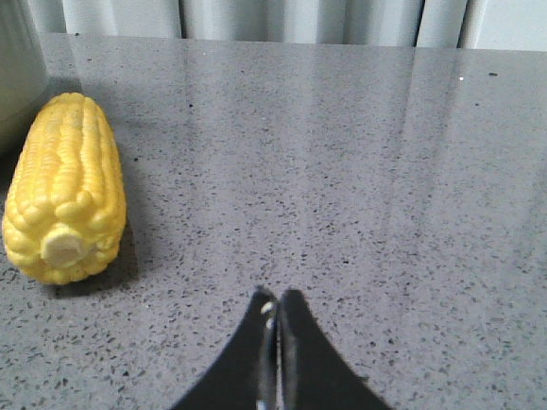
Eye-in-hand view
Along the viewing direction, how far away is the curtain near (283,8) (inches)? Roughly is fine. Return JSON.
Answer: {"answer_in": 23}
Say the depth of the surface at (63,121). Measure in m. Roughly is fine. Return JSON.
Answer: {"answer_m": 0.24}
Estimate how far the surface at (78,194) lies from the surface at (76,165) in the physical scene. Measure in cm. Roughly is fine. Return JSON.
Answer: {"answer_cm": 2}
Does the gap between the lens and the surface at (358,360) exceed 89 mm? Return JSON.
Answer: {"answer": true}
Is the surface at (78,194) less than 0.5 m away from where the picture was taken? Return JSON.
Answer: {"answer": true}
